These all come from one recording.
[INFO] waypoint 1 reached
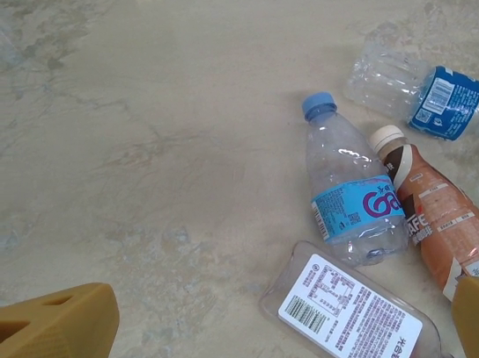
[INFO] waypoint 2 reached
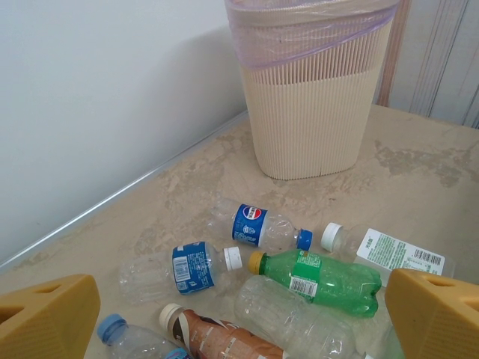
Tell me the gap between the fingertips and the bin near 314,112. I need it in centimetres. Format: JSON {"estimate_cm": 41.1}
